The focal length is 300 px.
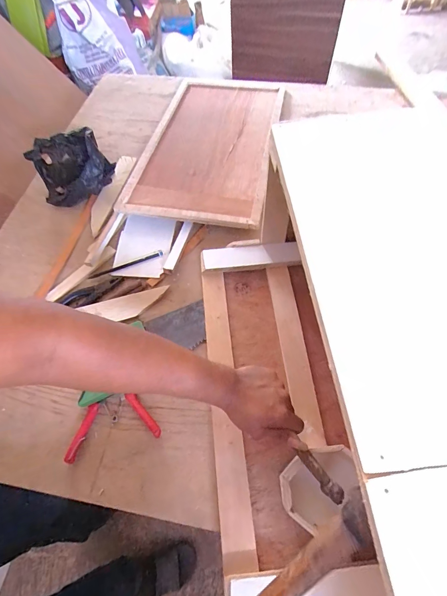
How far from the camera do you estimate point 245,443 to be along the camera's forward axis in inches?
19.58

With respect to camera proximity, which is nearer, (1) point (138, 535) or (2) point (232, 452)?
(2) point (232, 452)

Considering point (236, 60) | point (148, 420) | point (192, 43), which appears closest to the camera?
point (148, 420)

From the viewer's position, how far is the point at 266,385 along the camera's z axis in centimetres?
44.0

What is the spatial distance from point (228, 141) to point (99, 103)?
435 millimetres

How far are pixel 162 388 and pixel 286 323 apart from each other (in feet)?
0.957

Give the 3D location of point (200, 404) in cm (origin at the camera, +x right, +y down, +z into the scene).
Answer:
(-4.0, 18.8, 53.1)

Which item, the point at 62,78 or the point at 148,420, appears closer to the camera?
the point at 148,420

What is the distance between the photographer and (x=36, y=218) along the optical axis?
0.709m

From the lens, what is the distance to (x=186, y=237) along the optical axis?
678 millimetres

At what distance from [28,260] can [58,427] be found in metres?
0.379

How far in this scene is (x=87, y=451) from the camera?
0.493m

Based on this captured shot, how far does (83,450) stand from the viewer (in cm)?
49.2

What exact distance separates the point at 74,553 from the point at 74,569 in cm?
4.1

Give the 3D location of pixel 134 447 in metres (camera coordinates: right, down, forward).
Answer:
(-0.149, 0.249, 0.501)

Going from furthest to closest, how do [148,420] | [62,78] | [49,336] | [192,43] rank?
[192,43] > [62,78] > [148,420] > [49,336]

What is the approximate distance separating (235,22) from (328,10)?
1.138 feet

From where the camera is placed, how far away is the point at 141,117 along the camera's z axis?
0.878 metres

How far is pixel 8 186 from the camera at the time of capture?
111.2cm

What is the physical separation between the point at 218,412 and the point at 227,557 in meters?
0.192

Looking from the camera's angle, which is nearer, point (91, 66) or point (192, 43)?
point (91, 66)

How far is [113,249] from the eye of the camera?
26.81 inches

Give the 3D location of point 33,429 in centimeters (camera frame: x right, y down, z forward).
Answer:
(-32.6, 22.7, 51.7)
